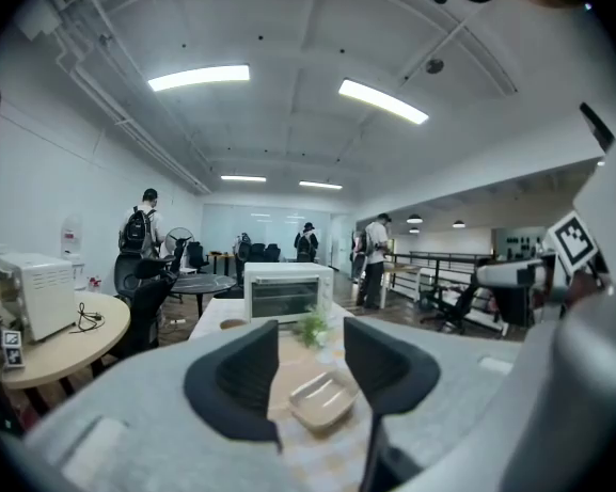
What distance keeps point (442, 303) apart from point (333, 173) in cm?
487.9

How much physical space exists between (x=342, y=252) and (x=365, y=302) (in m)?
3.420

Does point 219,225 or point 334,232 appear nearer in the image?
point 219,225

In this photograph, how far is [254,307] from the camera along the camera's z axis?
25.76 inches

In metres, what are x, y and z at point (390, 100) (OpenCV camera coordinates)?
(0.950, -1.647, 1.334)

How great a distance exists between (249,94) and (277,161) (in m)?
2.265

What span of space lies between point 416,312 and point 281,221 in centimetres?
438.1

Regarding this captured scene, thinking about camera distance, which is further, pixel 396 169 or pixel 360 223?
pixel 360 223

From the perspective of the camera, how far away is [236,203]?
4857 mm

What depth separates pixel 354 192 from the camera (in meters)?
5.738

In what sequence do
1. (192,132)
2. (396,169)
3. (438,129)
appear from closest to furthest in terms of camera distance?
1. (438,129)
2. (192,132)
3. (396,169)

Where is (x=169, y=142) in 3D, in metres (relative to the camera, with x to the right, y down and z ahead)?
(-3.133, -2.328, 2.546)

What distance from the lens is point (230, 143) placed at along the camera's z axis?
11.713 ft

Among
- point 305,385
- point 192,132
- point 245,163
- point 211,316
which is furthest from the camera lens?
point 245,163

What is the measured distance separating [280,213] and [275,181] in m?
1.114

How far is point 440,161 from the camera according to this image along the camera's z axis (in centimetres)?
265.2

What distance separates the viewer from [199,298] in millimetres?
1446

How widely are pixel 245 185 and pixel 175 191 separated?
215.0cm

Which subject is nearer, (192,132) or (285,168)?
(192,132)

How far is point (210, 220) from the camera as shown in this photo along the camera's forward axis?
15.401 feet

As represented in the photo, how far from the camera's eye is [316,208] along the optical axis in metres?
5.433

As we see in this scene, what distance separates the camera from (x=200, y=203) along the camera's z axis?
181.14 inches

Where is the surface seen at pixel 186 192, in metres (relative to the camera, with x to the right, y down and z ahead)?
(-3.601, -1.566, 3.947)
